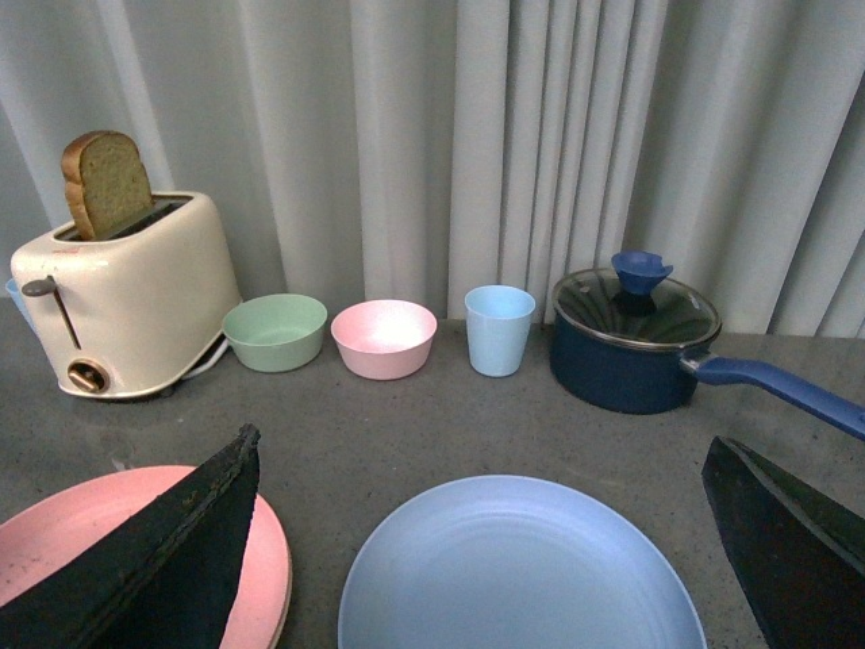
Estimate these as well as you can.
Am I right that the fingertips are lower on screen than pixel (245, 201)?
yes
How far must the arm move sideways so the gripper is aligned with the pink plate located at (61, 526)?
left 281 mm
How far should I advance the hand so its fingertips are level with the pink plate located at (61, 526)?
approximately 190 mm
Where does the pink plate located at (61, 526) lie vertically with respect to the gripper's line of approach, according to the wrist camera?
down 251 mm
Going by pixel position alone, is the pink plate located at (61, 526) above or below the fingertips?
below
